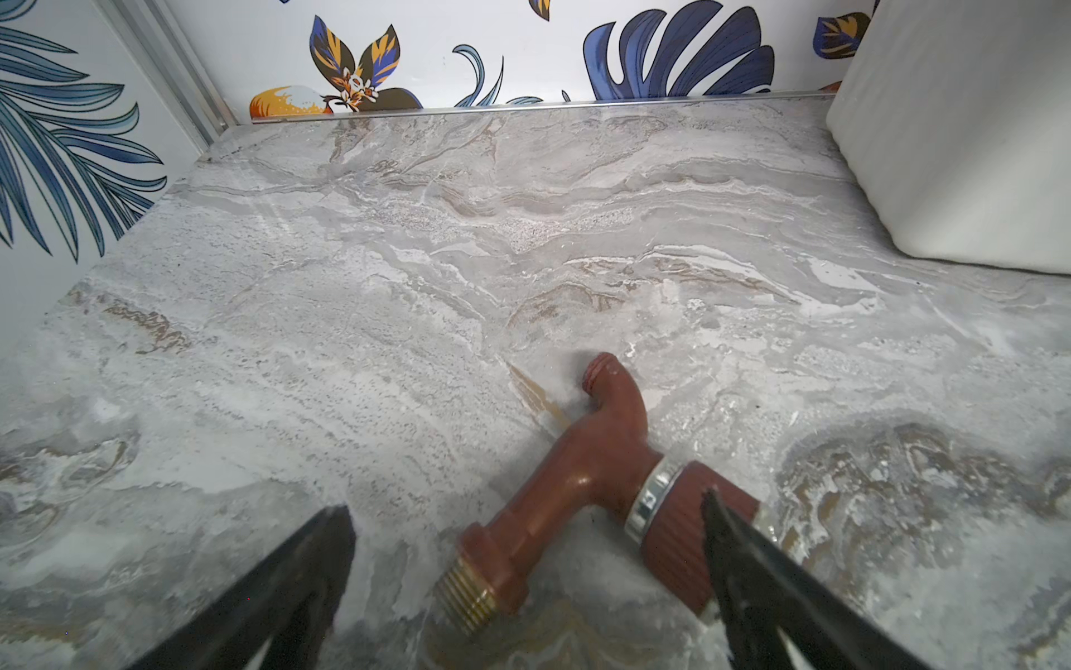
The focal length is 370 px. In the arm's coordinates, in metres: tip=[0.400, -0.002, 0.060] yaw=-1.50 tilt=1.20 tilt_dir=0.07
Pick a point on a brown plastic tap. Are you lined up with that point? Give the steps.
Brown plastic tap: pixel (591, 465)
Spot straight below the gripper: (529, 561)
Offset right in the picture ≈ 0.023 m
Offset up in the picture ≈ 0.027 m
Picture right, in the arm's axes = (cos(yaw), sin(yaw)) = (cos(-1.50), sin(-1.50)) = (0.071, -0.997)
Picture up, in the arm's axes = (-sin(yaw), cos(yaw)) = (0.997, 0.071)
Move = offset right × picture right + offset up × picture up = 0.023 × (0.071, -0.997) + 0.027 × (0.997, 0.071) = (0.029, -0.021) m
Goal = tip + move = (0.400, -0.002) + (0.029, -0.021) = (0.429, -0.023) m
Distance to move = √(0.029² + (-0.021)²) = 0.036 m
Lined up (within 0.02 m)? 0.036 ≥ 0.02, so no
